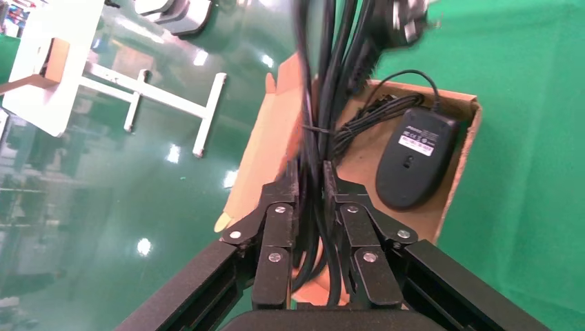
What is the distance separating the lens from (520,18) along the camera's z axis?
28.8 centimetres

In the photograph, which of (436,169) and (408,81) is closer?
(436,169)

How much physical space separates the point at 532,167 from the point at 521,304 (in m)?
0.118

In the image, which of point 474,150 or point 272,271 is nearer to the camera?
point 272,271

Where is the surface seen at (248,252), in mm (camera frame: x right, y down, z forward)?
(-16, 29, 105)

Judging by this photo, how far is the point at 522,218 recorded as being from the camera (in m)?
0.261

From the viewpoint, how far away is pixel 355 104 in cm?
36.2

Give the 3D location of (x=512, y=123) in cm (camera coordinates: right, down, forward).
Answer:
(20.5, -4.2, 27.7)

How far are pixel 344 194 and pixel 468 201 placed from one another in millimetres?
213

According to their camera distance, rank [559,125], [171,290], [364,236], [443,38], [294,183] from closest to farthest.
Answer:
[171,290]
[364,236]
[294,183]
[559,125]
[443,38]

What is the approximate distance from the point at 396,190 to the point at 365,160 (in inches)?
2.74

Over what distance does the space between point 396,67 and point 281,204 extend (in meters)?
0.292

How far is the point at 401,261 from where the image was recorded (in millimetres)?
103

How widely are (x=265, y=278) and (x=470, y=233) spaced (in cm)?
26.4

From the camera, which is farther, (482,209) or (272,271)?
(482,209)

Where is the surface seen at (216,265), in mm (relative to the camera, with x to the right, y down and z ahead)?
(-24, 30, 92)

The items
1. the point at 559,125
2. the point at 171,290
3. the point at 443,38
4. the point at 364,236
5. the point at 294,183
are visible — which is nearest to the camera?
the point at 171,290

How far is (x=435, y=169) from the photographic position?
0.272 m

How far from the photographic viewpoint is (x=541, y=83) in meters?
0.270

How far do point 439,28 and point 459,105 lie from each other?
0.379 ft

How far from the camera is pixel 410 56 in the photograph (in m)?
0.344

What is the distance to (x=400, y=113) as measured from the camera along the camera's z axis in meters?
0.324

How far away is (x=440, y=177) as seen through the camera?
10.92 inches
